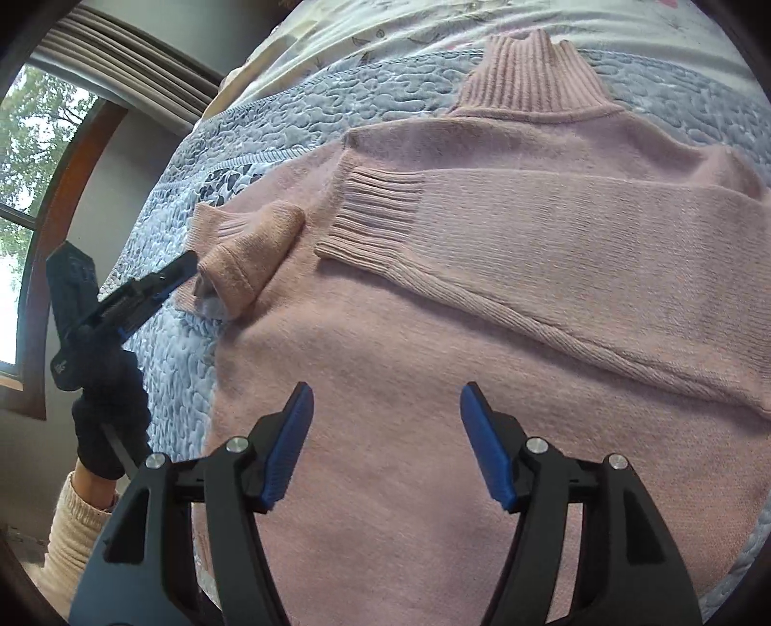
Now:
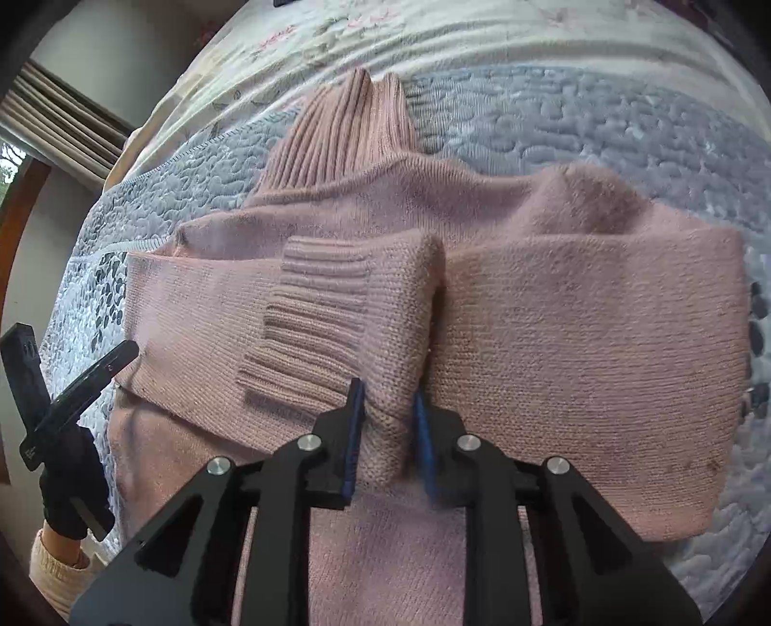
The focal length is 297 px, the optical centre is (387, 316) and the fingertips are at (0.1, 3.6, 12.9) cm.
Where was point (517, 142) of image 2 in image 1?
[683, 122]
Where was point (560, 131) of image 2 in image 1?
[706, 122]
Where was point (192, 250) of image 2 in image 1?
[367, 153]
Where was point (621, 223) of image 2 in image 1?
[756, 196]
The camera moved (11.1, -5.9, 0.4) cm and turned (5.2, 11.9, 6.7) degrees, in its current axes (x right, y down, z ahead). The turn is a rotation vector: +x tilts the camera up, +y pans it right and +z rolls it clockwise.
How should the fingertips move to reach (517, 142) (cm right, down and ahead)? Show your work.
Same point in image 1: (683, 122)
Lens distortion: too large to triangulate
Depth by eye ≈ 16.0 cm
Right of the camera ≈ 8.8 cm
Down from the camera ≈ -11.7 cm
Offset = (right, down, depth) − fingertips = (8.8, -11.7, 16.0) − (0.1, 3.6, 12.9) = (8.7, -15.3, 3.1) cm
If I closed now, would that point be between the fingertips? no
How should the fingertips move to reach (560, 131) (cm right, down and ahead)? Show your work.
Same point in image 1: (706, 122)
Lens distortion: too large to triangulate
Depth by eye ≈ 14.8 cm
Right of the camera ≈ 11.9 cm
Down from the camera ≈ -12.7 cm
Offset = (right, down, depth) − fingertips = (11.9, -12.7, 14.8) − (0.1, 3.6, 12.9) = (11.8, -16.3, 1.9) cm
If I closed now, would that point be between the fingertips? no
